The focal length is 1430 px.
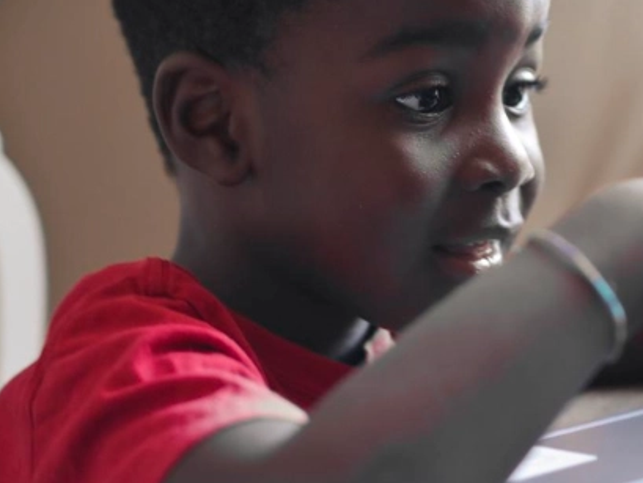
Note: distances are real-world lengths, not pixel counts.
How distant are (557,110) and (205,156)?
61 centimetres

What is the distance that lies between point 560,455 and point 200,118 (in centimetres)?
23

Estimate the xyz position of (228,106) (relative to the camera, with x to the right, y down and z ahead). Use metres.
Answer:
(-0.04, -0.06, 0.66)

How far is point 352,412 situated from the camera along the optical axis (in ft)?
1.31

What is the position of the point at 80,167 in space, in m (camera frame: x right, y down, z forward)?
(-0.18, -0.06, 1.13)

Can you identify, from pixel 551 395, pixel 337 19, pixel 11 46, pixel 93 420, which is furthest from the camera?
pixel 11 46

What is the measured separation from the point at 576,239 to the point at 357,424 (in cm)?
9

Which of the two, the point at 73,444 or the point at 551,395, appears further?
the point at 73,444

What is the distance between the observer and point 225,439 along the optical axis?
43cm

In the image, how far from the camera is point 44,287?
103 cm

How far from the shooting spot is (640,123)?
1.21 metres

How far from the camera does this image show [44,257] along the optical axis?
1.10m

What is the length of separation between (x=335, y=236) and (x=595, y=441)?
144mm

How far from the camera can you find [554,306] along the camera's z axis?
408 mm

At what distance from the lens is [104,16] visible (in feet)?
3.64

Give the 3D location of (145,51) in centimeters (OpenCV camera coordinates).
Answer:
(-9, -9, 72)

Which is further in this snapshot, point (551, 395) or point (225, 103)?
point (225, 103)

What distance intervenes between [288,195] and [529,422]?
0.84 ft

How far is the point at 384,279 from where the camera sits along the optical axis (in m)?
0.63

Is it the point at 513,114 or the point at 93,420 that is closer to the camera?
the point at 93,420

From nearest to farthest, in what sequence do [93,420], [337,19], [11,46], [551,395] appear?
[551,395] < [93,420] < [337,19] < [11,46]

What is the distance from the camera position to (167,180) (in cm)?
115

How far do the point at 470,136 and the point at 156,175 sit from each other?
1.91ft
